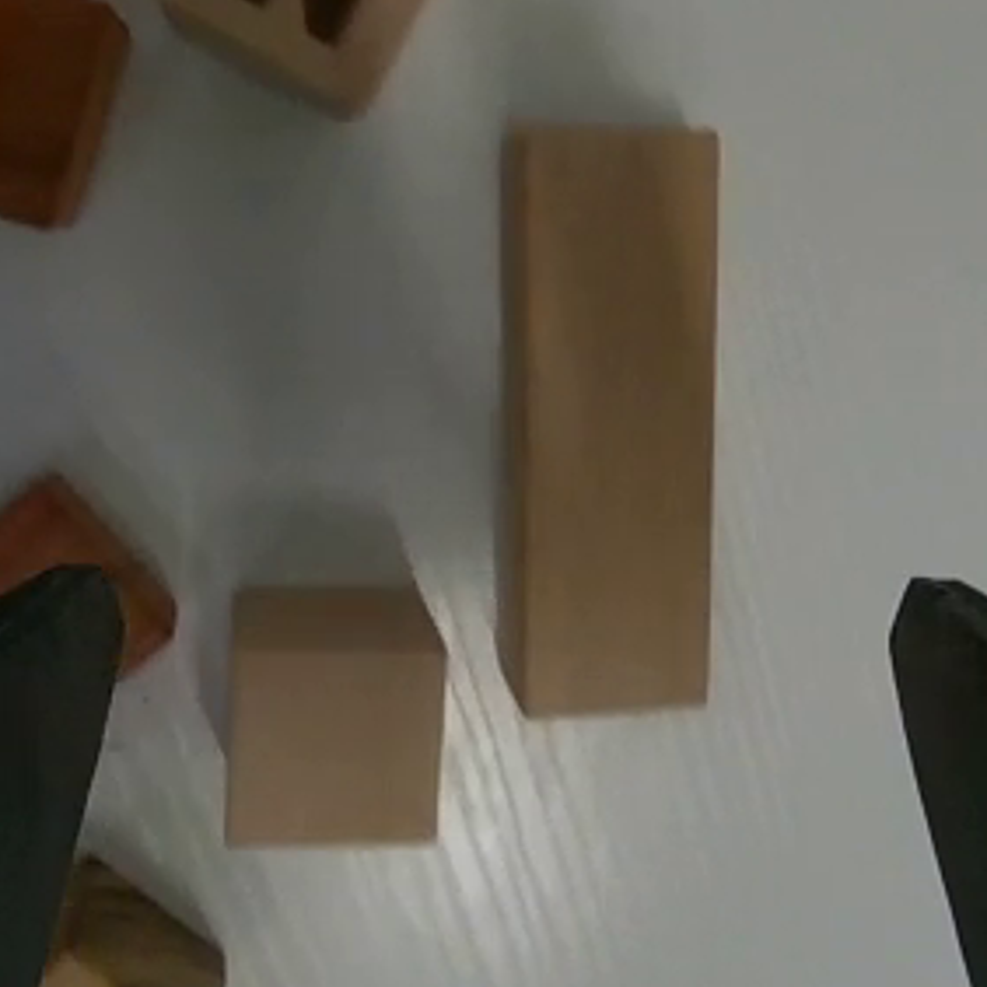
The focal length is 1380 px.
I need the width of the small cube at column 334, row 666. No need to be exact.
0.03 m.
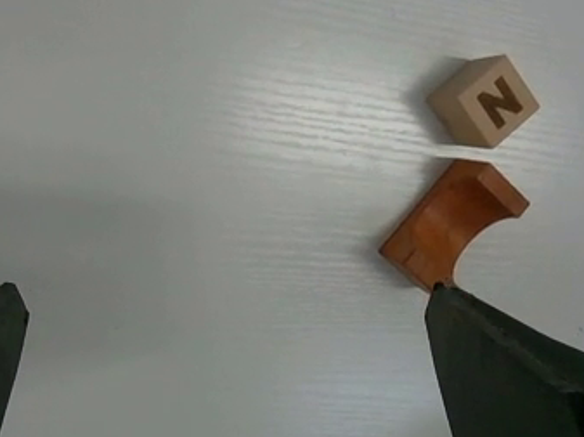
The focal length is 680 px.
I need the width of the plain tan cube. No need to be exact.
0.04 m.
